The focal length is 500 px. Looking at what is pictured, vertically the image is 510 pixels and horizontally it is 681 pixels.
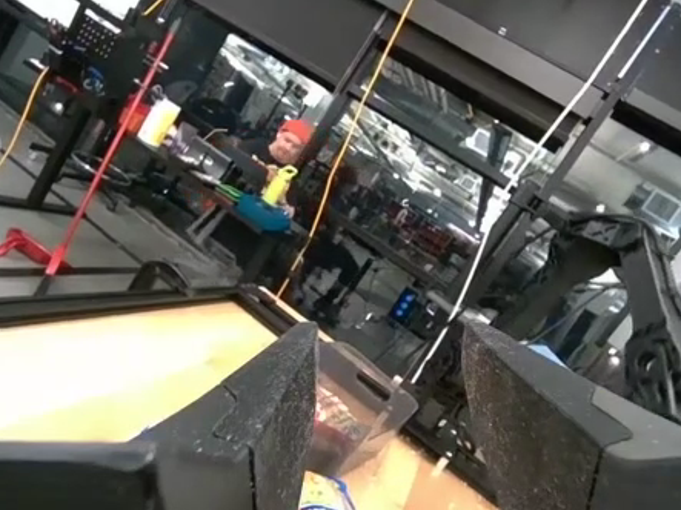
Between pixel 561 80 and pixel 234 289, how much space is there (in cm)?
285.1

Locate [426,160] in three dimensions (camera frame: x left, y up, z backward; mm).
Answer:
(-583, 640, -3368)

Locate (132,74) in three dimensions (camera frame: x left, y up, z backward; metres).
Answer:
(0.927, 0.807, -2.212)

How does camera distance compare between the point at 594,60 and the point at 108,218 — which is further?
the point at 108,218

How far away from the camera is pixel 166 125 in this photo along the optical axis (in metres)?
2.315

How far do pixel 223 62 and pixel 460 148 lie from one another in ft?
5.916

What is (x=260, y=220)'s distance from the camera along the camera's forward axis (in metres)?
2.163

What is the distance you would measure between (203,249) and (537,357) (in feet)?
10.088

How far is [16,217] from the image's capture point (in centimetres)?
263.4

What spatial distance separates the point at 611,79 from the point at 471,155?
0.921m

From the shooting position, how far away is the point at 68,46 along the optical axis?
2.188 m

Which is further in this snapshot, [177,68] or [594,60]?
[177,68]

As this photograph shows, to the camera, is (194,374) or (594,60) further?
(594,60)

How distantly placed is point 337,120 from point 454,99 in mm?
773

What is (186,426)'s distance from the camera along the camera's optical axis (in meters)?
0.062

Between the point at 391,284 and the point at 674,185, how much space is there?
2.105 metres

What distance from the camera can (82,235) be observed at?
9.633 ft

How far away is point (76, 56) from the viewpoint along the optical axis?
2183 millimetres

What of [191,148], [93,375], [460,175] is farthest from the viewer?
[460,175]

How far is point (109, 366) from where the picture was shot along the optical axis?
0.475m

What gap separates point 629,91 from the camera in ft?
9.602

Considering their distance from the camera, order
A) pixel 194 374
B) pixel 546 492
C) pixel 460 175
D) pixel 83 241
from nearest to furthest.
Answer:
pixel 546 492 → pixel 194 374 → pixel 83 241 → pixel 460 175

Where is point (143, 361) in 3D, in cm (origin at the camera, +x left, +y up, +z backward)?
(20.5, -11.2, -51.9)
